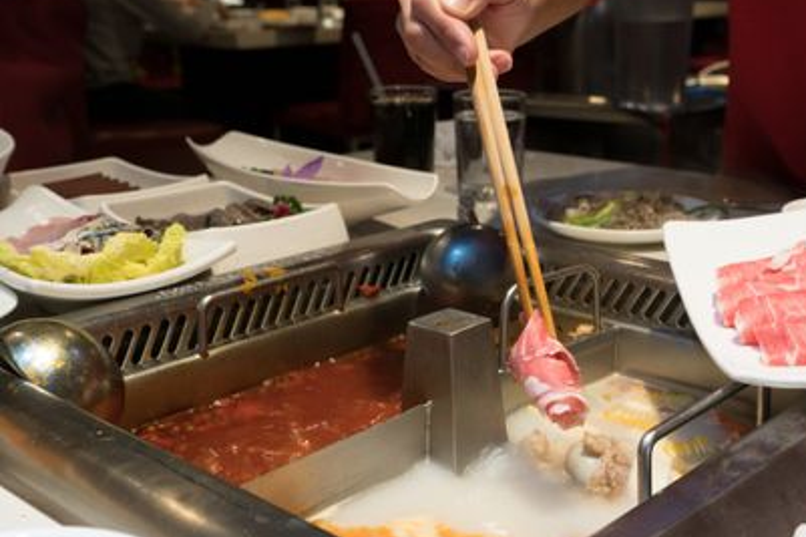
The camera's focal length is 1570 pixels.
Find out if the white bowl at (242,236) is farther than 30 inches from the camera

Yes

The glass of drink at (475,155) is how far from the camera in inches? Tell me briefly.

Maybe 58.0 inches.

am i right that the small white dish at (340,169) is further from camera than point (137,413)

Yes

